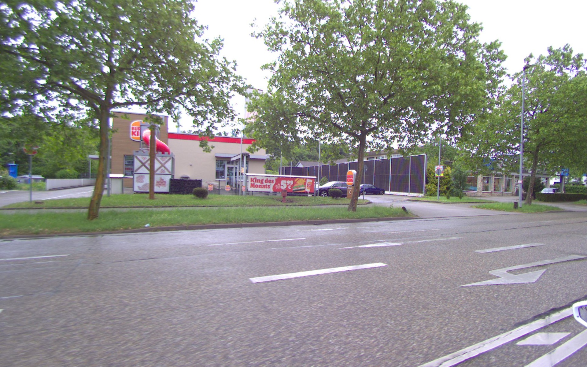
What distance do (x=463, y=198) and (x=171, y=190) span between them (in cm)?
2537

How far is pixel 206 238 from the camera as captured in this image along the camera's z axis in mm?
8579

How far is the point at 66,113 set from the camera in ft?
43.5

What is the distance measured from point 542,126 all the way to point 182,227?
84.2 ft

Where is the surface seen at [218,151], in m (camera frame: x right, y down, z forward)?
(-7.55, -3.26, 29.52)

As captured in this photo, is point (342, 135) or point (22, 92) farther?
point (342, 135)

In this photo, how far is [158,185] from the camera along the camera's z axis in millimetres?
20920

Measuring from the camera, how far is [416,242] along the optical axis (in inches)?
327

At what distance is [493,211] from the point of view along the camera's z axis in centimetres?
1965

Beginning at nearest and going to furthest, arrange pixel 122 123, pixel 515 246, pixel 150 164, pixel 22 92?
pixel 515 246, pixel 22 92, pixel 150 164, pixel 122 123

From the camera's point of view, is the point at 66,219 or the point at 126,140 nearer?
the point at 66,219

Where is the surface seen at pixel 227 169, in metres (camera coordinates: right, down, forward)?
(-6.81, -1.55, 30.25)

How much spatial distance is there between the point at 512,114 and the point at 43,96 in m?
30.2

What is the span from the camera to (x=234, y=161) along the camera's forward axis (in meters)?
28.9

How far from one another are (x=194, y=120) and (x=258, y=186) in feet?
30.4

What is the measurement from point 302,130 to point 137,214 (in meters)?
8.73

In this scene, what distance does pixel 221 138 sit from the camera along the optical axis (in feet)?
98.5

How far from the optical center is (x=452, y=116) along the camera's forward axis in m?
14.9

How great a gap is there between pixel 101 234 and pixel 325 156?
500 inches

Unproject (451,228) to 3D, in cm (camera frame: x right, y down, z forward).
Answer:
(589, 154, 1135)

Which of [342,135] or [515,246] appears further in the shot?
[342,135]

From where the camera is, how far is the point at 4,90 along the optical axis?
34.8 ft

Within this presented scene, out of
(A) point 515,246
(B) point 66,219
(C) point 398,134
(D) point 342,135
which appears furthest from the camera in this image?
(D) point 342,135
